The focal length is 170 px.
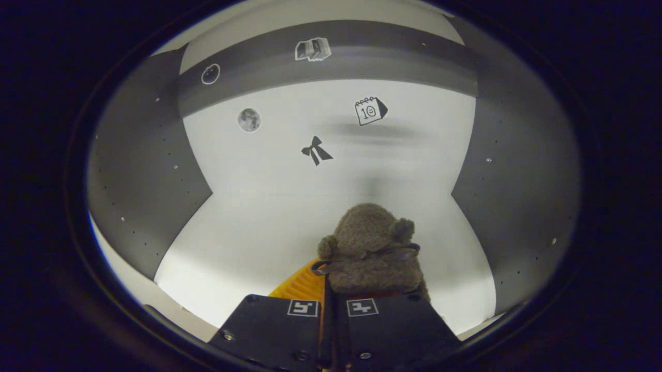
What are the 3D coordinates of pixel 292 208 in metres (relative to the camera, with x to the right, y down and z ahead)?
(-0.066, 0.035, 0.268)

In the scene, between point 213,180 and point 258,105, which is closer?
point 258,105

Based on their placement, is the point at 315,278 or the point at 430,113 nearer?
the point at 315,278

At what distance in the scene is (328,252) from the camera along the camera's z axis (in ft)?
0.377

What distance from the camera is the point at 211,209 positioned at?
0.267 meters

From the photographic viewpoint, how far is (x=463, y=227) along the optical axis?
0.194 m

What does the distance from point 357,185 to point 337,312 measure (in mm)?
223

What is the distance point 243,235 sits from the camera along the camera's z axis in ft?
0.713

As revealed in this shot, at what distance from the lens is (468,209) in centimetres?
19.7

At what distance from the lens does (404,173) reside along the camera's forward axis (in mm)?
246

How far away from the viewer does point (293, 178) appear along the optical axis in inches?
10.54

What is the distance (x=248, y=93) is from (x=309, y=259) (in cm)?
26.8

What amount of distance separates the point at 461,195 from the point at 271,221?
1.058ft

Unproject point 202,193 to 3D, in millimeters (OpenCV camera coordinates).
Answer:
(-276, 9, 272)

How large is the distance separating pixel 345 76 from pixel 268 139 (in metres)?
0.150

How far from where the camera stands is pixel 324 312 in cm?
6.2

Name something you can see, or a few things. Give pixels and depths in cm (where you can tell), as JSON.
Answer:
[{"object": "moon", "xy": [250, 120], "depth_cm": 20.3}, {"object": "bow", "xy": [324, 154], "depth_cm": 23.8}, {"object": "fuzzy brown slipper", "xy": [369, 253]}, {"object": "white shelf", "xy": [258, 247], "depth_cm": 19.9}]

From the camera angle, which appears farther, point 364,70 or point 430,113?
point 430,113
